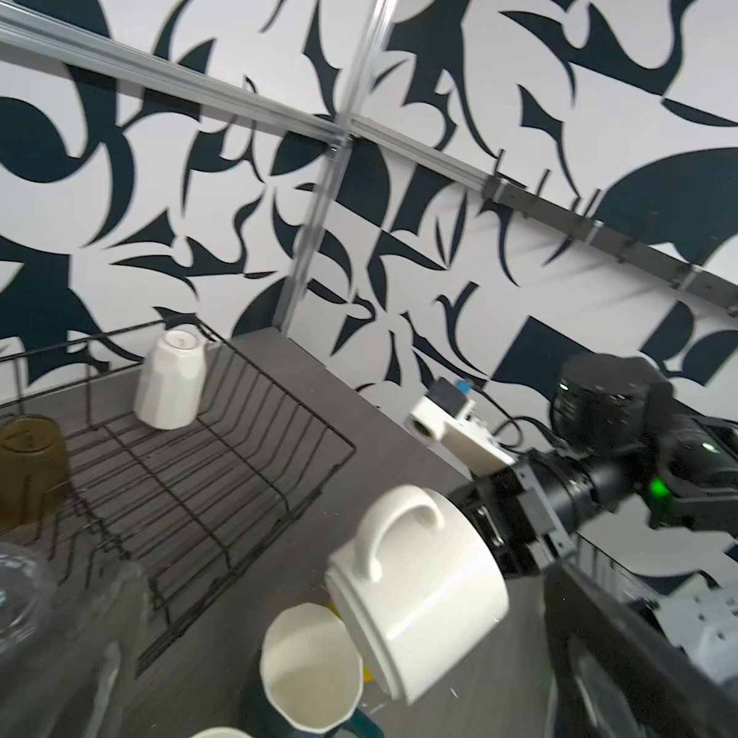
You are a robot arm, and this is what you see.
the white mug at (412, 580) approach depth from fingertips = 8.5 cm
the white mug at (412, 580) side relative to gripper (left/right) = right
